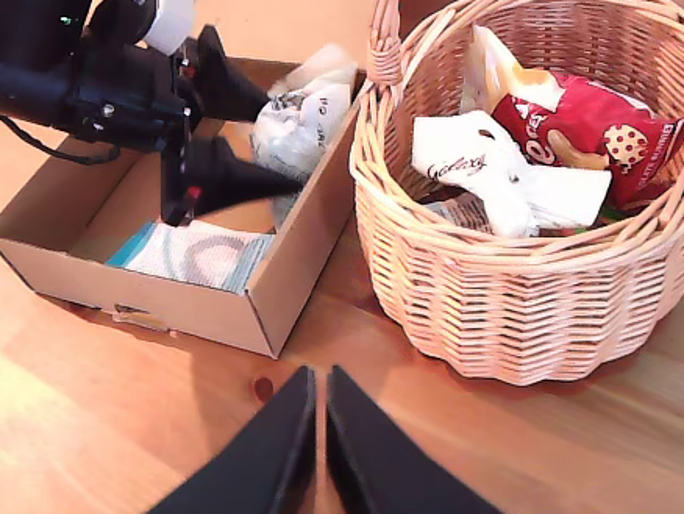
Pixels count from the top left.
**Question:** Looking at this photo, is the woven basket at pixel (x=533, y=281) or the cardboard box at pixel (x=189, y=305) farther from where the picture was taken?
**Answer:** The cardboard box

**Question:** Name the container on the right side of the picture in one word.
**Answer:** Basket

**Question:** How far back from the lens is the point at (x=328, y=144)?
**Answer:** 18.3 in

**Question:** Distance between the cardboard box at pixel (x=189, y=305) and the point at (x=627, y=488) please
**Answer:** 9.6 in

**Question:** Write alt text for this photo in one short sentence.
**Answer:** A black robot gripper reaches into an open cardboard box beside a wicker basket of packets on a wooden surface.

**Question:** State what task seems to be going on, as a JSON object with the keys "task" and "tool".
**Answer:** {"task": "moving packets between a box and a basket", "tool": "robot gripper"}

